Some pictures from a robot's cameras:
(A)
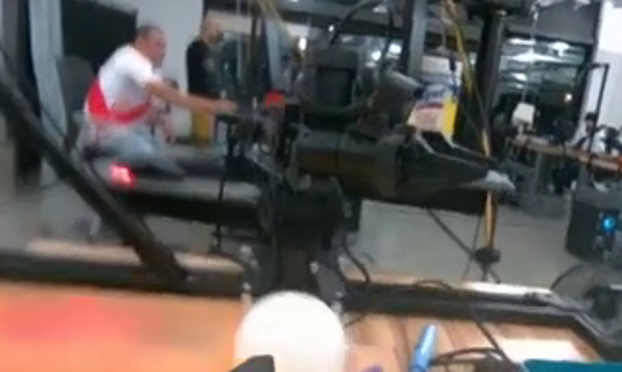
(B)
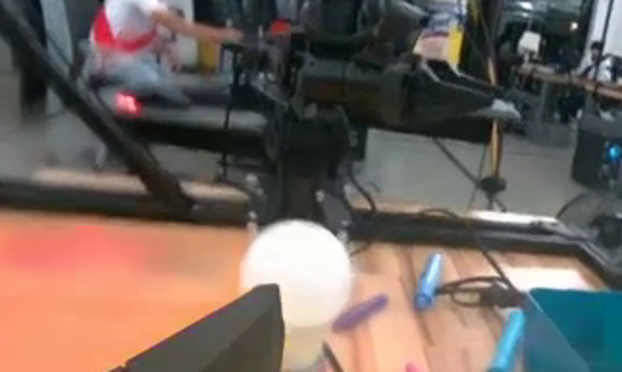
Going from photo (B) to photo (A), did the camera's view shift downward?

no

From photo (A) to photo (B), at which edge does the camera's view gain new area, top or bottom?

bottom

